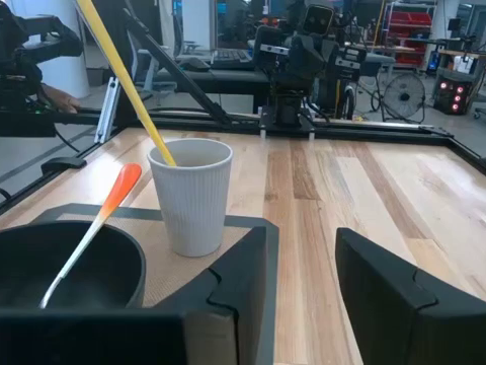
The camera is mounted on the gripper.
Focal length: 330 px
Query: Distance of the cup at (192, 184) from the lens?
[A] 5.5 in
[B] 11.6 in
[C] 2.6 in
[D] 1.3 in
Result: [B]
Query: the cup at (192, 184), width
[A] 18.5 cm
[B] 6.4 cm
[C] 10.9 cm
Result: [B]
